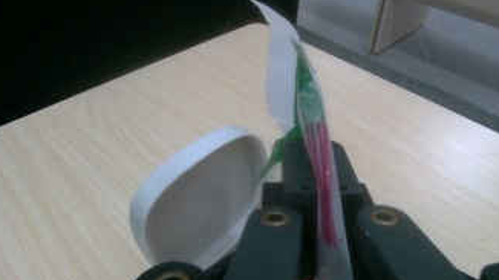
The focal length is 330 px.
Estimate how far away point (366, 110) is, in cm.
45.5
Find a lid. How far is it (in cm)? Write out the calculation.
Location: (196, 198)
Opposite edges: (143, 251), (264, 150)
Size in the image = sqrt((264 - 143)^2 + (251 - 150)^2) = 158 px
Physical size: about 7.4 cm
Distance = focal length * physical size / size in the image = 330 * 7.4 / 158 = 15.5 cm
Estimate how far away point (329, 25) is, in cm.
220.8
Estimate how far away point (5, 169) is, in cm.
36.4
